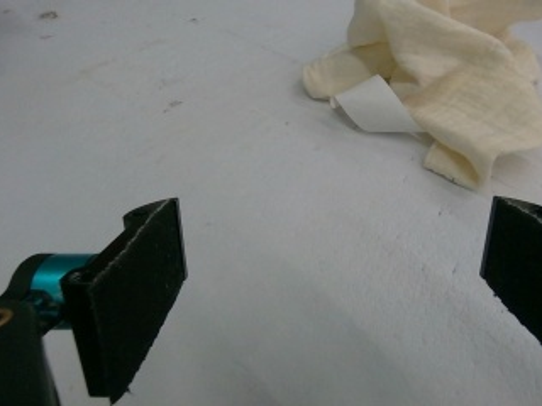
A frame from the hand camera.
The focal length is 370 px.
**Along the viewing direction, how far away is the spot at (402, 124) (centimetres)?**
The spot at (402, 124) sits about 21.3 centimetres away.

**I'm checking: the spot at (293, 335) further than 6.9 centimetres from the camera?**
Yes.

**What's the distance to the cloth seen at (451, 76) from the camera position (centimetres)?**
Maybe 21.4 centimetres.

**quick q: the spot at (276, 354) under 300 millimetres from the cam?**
Yes.

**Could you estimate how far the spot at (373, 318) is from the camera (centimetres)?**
It's about 14.7 centimetres away.

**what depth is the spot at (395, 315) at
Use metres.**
Roughly 0.146 metres from the viewpoint.

